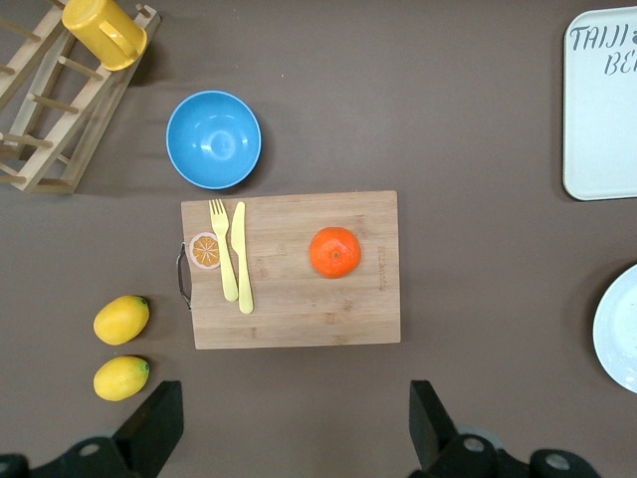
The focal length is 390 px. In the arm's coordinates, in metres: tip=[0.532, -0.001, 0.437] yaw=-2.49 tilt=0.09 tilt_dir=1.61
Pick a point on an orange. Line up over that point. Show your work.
Orange: at (334, 248)
Where the gripper would land: (328, 245)
Offset right in the image ≈ 0.009 m
Offset up in the image ≈ -0.004 m
Image right, in the arm's axes = (cos(yaw), sin(yaw)) = (cos(-2.49), sin(-2.49)) = (-0.795, -0.606)
Image up, in the arm's axes = (-sin(yaw), cos(yaw)) = (0.606, -0.795)
Move = offset right · image right + offset up · image up = 0.009 · (-0.795, -0.606) + (-0.004) · (0.606, -0.795) = (-0.010, -0.002) m
New position = tip + move = (0.532, -0.001) + (-0.010, -0.002) = (0.522, -0.003) m
Length of the move = √((-0.010)² + (-0.002)²) = 0.010 m
Lined up already (within 0.02 m)? 0.010 < 0.02, so yes
